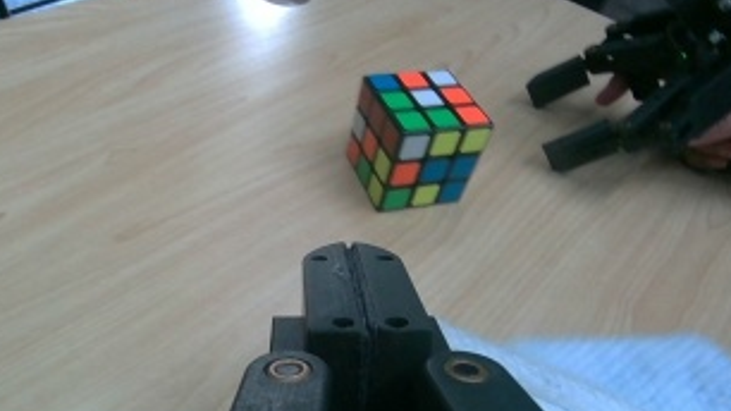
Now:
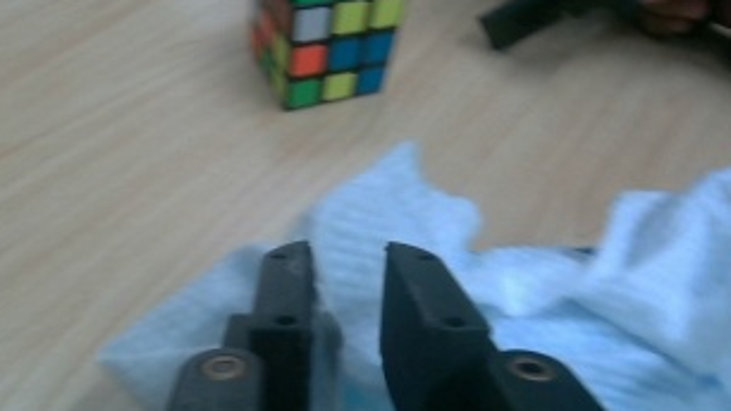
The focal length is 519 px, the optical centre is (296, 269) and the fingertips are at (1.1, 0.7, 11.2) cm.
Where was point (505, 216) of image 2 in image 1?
[571, 319]
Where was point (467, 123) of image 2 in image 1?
[533, 234]
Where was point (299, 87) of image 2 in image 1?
[393, 193]
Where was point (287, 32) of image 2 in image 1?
[390, 151]
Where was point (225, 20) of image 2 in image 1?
[326, 130]
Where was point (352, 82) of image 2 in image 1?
[436, 192]
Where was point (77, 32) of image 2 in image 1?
[203, 130]
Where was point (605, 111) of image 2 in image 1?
[654, 232]
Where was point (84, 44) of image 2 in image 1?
[209, 141]
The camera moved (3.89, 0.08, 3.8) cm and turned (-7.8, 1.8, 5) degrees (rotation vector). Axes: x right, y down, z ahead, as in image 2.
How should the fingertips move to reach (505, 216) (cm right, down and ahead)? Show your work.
Match in image 1: (571, 319)
Lens distortion: small
Without the rotation = (571, 319) rotated by (7.8, -1.8, -5) degrees = (550, 225)
Parallax in x = 550 - 505 = 45 px
Pixels from centre = 550 - 296 = 254 px
Depth = (focal length · move right - pixels from centre · move ahead) / parallax = (519 · 3.89 - 254 · 3.8) / 45 = (2018.91 - 965.2) / 45 = 1053.71 / 45 = 23.4 cm
Right of the camera = (x - centre x) · depth / focal length = (505 - 296) · 23.4 / 519 = 9.4 cm
Down from the camera = (y - centre y) · depth / focal length = (216 - 269) · 23.4 / 519 = -2.4 cm
Offset = (right, down, depth) - fingertips = (9.4, -2.4, 23.4) - (1.1, 0.7, 11.2) = (8.3, -3.1, 12.2) cm
Would closing now pinch that exact spot? no
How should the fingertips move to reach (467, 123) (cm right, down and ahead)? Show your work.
Match in image 1: (533, 234)
Lens distortion: small
Without the rotation = (533, 234) rotated by (7.8, -1.8, -5) degrees = (511, 143)
Parallax in x = 511 - 467 = 44 px
Pixels from centre = 511 - 296 = 215 px
Depth = (focal length · move right - pixels from centre · move ahead) / parallax = (519 · 3.89 - 215 · 3.8) / 44 = (2018.91 - 817) / 44 = 1201.91 / 44 = 27.3 cm
Right of the camera = (x - centre x) · depth / focal length = (467 - 296) · 27.3 / 519 = 9.0 cm
Down from the camera = (y - centre y) · depth / focal length = (123 - 269) · 27.3 / 519 = -7.7 cm
Offset = (right, down, depth) - fingertips = (9.0, -7.7, 27.3) - (1.1, 0.7, 11.2) = (7.9, -8.4, 16.1) cm
Would closing now pinch that exact spot? no
